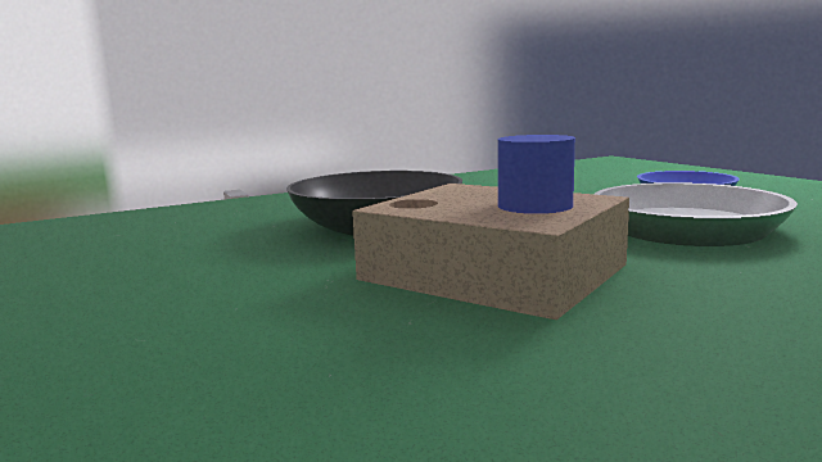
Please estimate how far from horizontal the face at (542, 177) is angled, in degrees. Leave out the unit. 90
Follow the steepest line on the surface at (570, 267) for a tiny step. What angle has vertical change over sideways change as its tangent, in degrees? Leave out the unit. 90
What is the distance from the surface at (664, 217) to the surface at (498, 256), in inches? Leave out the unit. 6.4
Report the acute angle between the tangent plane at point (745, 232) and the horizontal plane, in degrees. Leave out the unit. 52
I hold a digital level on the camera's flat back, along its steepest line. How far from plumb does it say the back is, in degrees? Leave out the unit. 14
